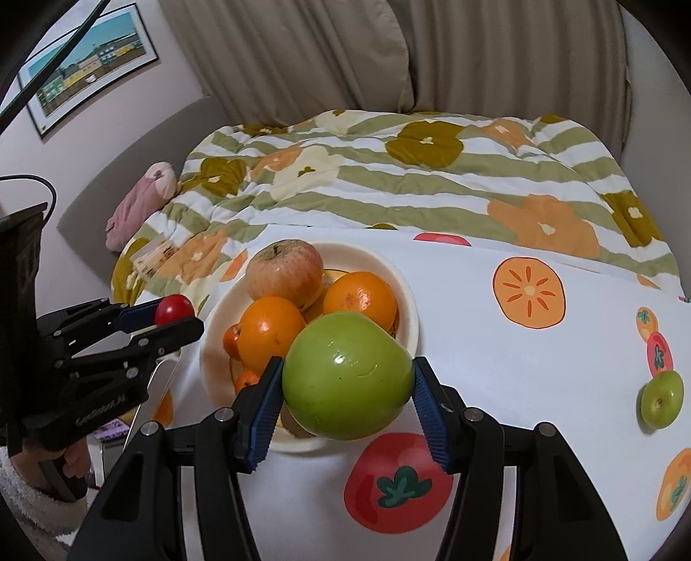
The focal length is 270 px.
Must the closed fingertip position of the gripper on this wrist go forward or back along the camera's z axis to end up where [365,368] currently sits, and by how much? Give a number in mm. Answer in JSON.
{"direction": "back", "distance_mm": 41}

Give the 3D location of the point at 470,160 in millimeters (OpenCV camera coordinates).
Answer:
(338, -365, 593)

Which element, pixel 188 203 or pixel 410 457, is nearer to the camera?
pixel 410 457

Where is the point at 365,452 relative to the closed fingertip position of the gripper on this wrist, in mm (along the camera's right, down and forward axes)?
(13, 82, 45)

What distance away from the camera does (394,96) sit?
0.84m

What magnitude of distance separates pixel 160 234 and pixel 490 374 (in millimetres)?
929

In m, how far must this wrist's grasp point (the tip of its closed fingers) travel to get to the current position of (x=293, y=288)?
0.10

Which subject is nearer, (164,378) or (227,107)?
(164,378)

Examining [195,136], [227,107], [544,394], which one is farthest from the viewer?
[227,107]

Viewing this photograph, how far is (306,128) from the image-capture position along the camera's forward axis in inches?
43.16

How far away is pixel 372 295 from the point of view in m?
0.19

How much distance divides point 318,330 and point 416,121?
940mm

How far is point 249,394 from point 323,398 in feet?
0.09

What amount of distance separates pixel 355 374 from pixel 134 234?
1.06m

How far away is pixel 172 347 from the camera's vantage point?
0.456 ft

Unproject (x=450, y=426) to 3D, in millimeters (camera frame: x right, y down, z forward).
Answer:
(32, 40, 70)

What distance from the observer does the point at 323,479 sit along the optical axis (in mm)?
167

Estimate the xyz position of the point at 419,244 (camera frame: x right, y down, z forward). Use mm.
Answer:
(81, -56, 282)

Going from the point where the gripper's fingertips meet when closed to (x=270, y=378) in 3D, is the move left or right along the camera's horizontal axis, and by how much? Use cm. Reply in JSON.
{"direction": "left", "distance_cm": 3.1}

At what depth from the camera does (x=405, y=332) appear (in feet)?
0.63

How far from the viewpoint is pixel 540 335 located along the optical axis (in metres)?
0.18

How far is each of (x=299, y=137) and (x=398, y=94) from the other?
0.48m

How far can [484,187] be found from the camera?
1.844ft

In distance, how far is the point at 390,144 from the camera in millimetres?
756

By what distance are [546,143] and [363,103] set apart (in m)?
0.79

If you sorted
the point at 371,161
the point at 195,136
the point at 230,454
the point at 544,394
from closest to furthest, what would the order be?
the point at 230,454 → the point at 544,394 → the point at 371,161 → the point at 195,136

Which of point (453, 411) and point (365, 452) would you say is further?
point (365, 452)
